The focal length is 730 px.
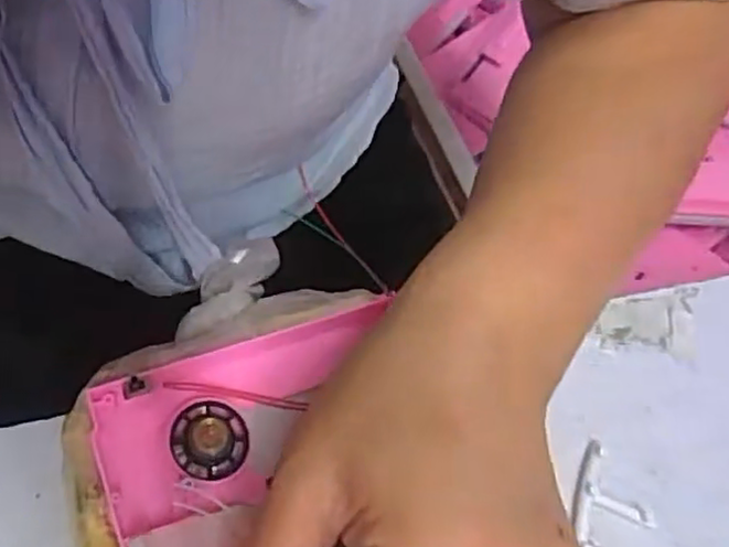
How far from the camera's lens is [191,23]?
0.754 ft

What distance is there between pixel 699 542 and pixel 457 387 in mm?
173

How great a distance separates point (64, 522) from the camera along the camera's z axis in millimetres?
268

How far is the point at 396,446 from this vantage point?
0.640 feet

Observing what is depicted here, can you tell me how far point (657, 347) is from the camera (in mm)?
362

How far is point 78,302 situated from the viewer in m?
0.43

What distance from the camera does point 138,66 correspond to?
8.74 inches

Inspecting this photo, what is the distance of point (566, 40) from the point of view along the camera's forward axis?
0.32 m

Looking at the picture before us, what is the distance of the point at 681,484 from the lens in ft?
1.12

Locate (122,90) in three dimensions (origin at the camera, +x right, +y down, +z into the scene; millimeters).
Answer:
(-80, -60, 226)

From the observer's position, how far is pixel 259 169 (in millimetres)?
315

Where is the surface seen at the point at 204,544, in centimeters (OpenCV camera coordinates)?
(-5.6, 9.1, 24.6)

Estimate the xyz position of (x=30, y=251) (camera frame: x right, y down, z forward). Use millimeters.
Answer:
(-208, -13, 419)
